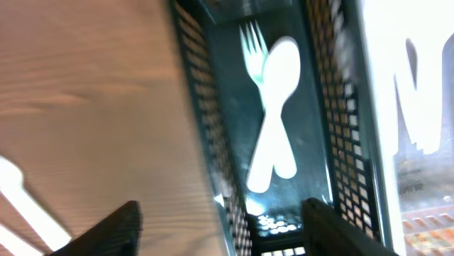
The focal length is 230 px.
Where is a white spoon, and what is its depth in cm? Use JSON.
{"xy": [282, 64], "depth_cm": 22.8}
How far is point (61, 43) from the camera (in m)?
0.262
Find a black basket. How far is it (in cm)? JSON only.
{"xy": [327, 112], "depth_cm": 22.9}
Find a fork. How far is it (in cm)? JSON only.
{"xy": [254, 48], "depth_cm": 24.0}
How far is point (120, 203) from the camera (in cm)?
28.8
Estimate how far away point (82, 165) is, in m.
0.284
